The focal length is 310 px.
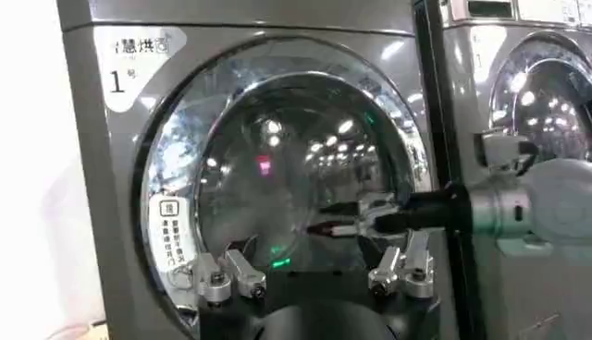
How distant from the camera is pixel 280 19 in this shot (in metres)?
0.529

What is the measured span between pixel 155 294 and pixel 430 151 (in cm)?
57.9

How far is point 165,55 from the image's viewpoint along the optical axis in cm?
45.8

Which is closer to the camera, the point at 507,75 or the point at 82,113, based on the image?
the point at 82,113

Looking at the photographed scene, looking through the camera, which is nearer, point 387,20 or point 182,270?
point 182,270

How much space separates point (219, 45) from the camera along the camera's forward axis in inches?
19.14

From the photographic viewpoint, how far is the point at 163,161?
1.466 ft

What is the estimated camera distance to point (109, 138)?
0.431 meters

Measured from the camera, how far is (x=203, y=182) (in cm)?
48.3

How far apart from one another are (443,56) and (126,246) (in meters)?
0.738

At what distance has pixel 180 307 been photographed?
433 mm

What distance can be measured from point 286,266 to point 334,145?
236 millimetres

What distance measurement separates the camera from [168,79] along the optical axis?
1.501 ft

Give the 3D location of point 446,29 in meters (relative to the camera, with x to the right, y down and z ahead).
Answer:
(0.341, -0.331, 0.691)

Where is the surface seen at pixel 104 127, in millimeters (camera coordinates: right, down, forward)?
(-274, -66, 432)

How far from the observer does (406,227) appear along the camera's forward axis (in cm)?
38.2

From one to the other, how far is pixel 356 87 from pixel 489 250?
0.445 metres

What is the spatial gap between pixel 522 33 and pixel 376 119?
521 mm

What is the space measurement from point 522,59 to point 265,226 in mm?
779

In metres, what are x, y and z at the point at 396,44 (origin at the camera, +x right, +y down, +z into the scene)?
(0.205, -0.266, 0.626)

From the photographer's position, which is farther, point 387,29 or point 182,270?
point 387,29
